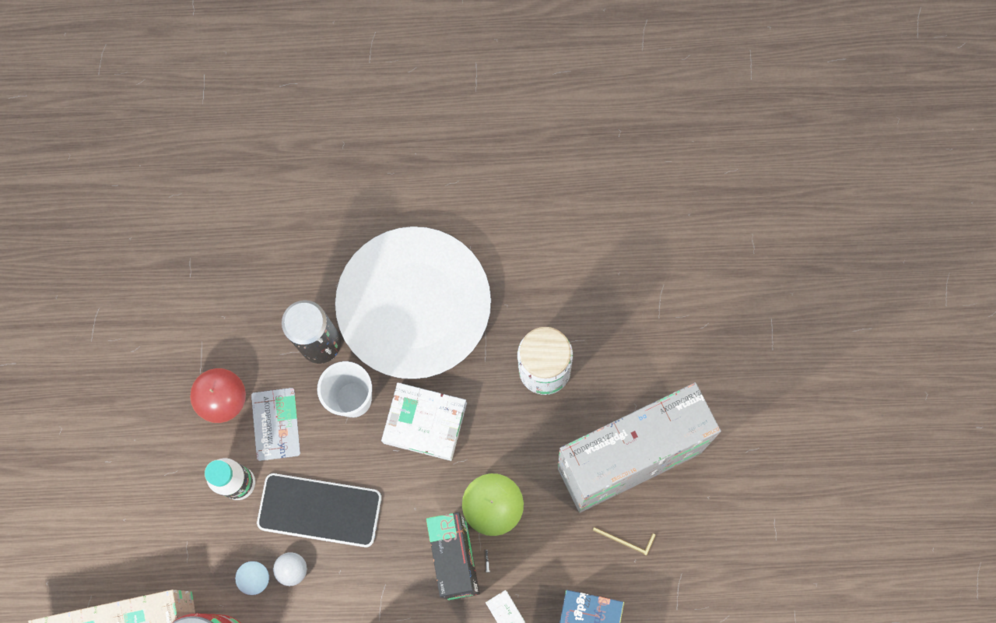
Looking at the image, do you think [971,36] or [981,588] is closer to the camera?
[981,588]

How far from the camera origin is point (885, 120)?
1851 millimetres

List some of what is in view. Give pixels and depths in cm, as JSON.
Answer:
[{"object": "cup", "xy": [345, 389], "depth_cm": 179.0}, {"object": "bottle", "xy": [229, 479], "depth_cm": 166.5}]

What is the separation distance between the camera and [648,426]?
1.56m

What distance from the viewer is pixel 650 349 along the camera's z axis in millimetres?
1794

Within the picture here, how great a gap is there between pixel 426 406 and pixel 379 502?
13.1 cm

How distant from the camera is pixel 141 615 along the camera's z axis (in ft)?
5.41

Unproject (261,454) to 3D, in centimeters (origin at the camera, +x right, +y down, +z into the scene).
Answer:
(-29.5, 17.8, 177.9)

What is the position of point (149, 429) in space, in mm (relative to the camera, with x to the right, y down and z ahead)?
(-438, 148, 1791)

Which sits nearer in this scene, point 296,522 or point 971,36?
point 296,522

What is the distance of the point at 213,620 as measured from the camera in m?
1.61

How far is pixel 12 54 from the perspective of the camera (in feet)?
6.25

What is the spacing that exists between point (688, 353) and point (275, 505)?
547 millimetres

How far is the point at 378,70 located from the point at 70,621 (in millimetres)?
790

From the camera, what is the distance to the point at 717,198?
1834 millimetres

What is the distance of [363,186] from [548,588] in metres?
0.56

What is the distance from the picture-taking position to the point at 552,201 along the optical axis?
1.84 m

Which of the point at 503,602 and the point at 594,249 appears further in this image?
the point at 594,249
